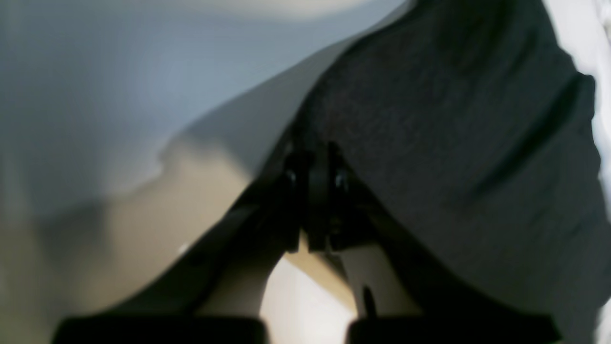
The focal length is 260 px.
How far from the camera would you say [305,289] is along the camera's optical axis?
0.481ft

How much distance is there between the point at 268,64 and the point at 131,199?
9.2 centimetres

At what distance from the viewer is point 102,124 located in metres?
0.103

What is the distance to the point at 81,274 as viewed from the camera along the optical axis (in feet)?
0.330

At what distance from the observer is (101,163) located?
0.337ft

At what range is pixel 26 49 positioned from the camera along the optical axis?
0.093 meters

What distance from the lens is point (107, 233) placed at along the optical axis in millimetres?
104

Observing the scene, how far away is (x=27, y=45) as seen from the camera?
0.093 metres

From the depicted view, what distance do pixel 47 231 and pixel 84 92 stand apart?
5.5cm

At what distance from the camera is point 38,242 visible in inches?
3.72

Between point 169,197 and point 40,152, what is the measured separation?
1.83 inches

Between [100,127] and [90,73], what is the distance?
0.022 meters

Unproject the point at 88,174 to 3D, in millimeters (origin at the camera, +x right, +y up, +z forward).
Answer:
(-87, 0, 101)

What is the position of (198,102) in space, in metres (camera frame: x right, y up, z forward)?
(-0.052, 0.034, 0.121)

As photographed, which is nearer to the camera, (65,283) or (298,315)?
(65,283)

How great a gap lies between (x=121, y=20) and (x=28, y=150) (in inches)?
2.47

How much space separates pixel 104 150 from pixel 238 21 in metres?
0.088

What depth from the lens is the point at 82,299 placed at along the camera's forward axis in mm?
101

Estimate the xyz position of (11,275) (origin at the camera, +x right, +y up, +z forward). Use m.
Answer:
(-0.108, -0.036, 0.091)
